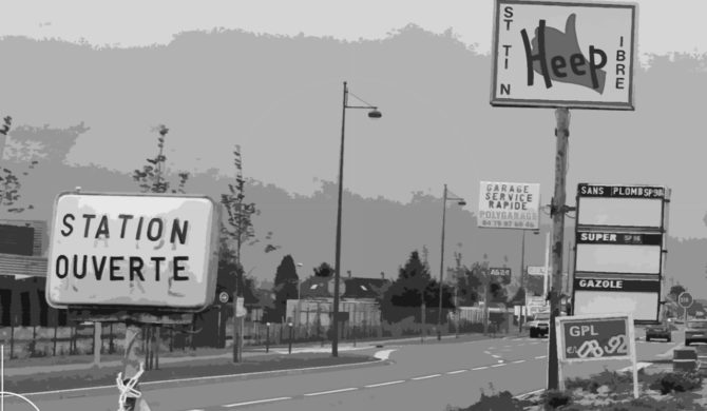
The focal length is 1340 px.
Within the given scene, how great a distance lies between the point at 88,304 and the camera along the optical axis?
178 inches

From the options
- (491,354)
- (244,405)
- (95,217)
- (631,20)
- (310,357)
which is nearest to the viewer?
(95,217)

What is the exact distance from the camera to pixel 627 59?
16.1m

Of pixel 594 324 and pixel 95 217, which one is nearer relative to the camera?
pixel 95 217

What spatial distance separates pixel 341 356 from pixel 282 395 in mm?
20300

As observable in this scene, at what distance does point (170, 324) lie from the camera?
182 inches

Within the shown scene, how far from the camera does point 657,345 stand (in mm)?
72938

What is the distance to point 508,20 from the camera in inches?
639

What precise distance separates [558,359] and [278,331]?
5579cm

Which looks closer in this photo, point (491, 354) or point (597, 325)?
point (597, 325)

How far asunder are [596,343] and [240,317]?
25.6 metres

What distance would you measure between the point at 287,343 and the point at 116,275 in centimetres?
6603

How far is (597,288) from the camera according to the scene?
21.5 metres

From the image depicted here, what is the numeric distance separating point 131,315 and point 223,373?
29.0 meters

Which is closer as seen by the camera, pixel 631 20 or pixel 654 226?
pixel 631 20

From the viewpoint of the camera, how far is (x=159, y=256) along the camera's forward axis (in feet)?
14.6

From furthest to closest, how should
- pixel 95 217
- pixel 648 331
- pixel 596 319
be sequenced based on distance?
pixel 648 331
pixel 596 319
pixel 95 217

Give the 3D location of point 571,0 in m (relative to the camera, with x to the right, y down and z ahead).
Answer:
(2.58, -2.43, 15.84)

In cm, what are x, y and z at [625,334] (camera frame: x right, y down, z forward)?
(381, 181, 1873)

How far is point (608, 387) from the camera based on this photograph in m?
22.5

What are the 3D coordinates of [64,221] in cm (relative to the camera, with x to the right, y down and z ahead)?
(-99, 6, 457)

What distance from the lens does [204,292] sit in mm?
4398

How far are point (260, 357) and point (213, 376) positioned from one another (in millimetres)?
13655
